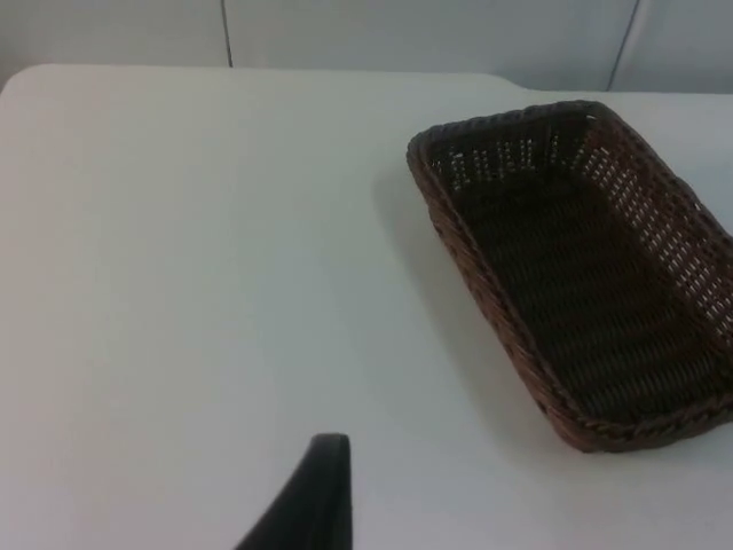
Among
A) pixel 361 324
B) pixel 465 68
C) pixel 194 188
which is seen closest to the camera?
pixel 361 324

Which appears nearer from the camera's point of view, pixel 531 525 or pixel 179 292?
pixel 531 525

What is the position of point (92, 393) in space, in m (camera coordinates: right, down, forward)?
(-0.184, 0.070, 0.467)

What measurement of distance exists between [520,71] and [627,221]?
23.4 centimetres

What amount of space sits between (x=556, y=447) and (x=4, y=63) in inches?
24.35

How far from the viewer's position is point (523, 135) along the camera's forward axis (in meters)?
0.60

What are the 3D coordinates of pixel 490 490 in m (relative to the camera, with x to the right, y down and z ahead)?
(0.075, 0.127, 0.441)

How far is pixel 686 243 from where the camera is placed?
52.8 centimetres

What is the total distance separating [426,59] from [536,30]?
10.9 cm

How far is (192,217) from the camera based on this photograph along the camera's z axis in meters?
0.57

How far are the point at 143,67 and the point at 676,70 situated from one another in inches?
21.38

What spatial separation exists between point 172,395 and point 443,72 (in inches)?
17.28

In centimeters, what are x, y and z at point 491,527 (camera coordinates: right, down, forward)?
(7.3, 14.5, 42.6)

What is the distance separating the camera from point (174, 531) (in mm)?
414

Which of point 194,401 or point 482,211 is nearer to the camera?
point 194,401

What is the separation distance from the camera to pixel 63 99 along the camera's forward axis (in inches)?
25.97

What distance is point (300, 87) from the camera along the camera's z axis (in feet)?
2.28

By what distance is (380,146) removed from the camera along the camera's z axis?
64.6 cm

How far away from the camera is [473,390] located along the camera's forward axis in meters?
0.49

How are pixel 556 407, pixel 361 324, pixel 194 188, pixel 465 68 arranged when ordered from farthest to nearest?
pixel 465 68 > pixel 194 188 > pixel 361 324 > pixel 556 407

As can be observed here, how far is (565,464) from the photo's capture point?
1.491 feet

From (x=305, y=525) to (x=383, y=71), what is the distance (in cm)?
65.2
